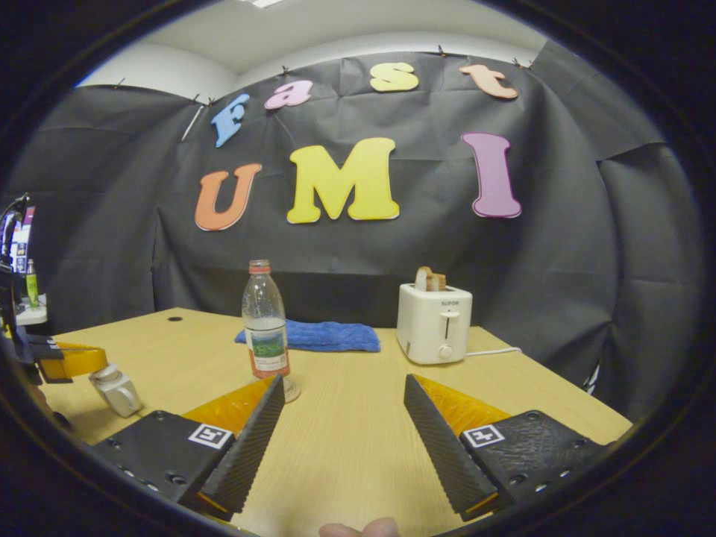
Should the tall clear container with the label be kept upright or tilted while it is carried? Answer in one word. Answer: Upright
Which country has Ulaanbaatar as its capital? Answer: Ulaanbaatar is the capital of Mongolia.
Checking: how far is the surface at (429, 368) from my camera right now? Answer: Approx. 0.41m.
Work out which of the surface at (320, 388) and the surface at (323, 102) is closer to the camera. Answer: The surface at (320, 388).
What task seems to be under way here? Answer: Reaching for tabletop objects
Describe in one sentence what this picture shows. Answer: A gripper's two open jaws reach over a wooden table holding a bottle, a blue towel and a white toaster, with colourful letters on a black curtain behind.
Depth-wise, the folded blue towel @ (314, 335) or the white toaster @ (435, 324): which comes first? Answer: The white toaster.
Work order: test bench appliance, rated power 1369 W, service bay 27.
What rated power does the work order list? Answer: 1369 W
